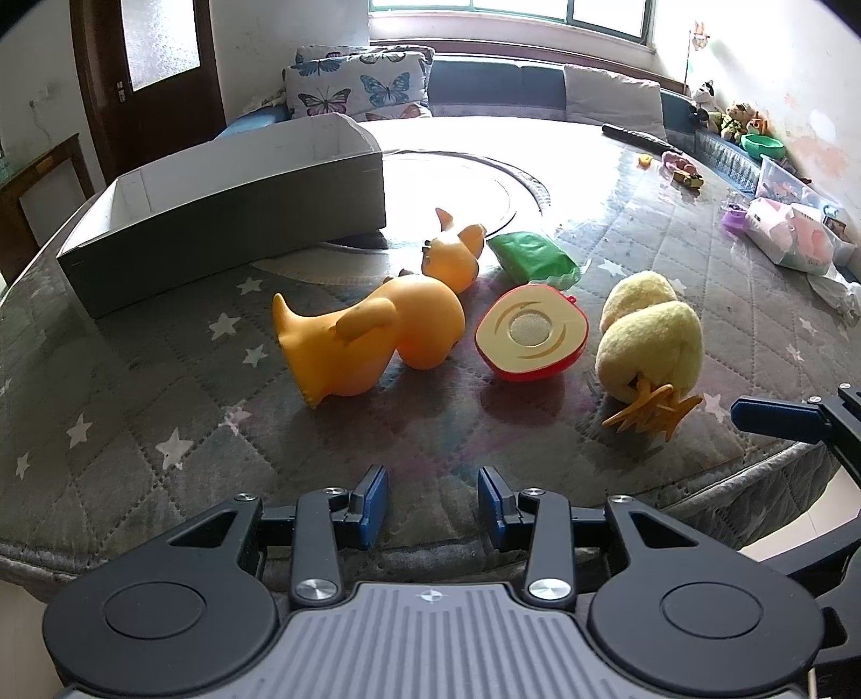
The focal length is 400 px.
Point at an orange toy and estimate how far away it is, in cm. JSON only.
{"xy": [339, 352], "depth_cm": 17.9}
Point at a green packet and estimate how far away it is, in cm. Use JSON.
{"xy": [527, 256], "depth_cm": 24.8}
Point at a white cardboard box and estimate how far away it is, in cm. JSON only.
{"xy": [219, 205], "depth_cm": 23.8}
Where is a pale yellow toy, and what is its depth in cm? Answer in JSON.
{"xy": [650, 350], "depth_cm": 16.6}
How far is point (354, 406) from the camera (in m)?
0.202
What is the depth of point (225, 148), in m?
0.349
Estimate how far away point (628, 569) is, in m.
0.062
